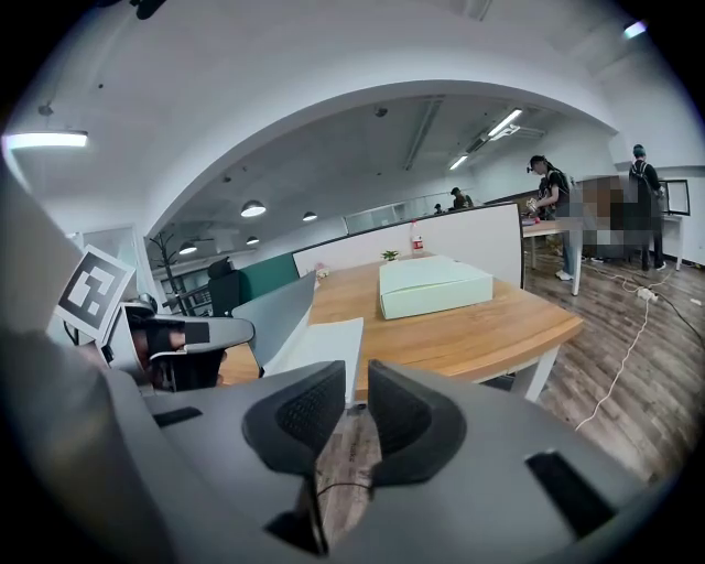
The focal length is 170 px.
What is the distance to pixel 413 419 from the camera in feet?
0.198

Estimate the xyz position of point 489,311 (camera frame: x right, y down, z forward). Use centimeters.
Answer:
(25.2, 5.9, 26.3)

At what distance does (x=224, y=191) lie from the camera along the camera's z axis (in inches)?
119.79

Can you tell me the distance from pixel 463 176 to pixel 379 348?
6.682m

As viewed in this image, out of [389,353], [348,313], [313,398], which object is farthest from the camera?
[348,313]

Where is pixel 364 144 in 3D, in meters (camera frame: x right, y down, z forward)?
(0.180, -3.220, 3.320)

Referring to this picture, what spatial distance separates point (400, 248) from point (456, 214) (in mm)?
449

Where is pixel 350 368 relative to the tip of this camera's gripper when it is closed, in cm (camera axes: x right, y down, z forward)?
(-0.1, 7.5, 11.7)

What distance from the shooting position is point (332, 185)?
4902 mm

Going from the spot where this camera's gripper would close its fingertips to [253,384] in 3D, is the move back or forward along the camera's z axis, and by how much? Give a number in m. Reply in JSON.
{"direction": "back", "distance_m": 0.043}

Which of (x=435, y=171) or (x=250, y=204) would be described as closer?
(x=250, y=204)

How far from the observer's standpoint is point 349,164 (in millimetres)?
4024

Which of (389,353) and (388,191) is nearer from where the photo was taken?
(389,353)

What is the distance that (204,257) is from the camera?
12.519 ft

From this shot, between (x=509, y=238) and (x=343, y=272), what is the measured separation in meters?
1.239

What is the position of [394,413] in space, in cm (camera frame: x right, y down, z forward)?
(2.0, 7.1, 7.4)

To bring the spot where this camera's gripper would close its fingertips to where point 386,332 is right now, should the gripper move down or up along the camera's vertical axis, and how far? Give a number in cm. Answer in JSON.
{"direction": "down", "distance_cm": 4.6}

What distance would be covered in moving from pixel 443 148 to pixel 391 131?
75.19 inches

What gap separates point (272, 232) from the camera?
204.87 inches

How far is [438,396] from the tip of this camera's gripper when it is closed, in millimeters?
64

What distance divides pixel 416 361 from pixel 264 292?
1429 mm

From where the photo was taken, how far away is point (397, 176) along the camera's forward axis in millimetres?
4740

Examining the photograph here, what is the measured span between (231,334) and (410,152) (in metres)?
5.569

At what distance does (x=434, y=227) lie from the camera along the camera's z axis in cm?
100.7

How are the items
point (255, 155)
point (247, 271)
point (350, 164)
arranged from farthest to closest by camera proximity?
point (350, 164)
point (255, 155)
point (247, 271)

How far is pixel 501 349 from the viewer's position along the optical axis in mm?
174

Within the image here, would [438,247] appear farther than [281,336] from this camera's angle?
Yes
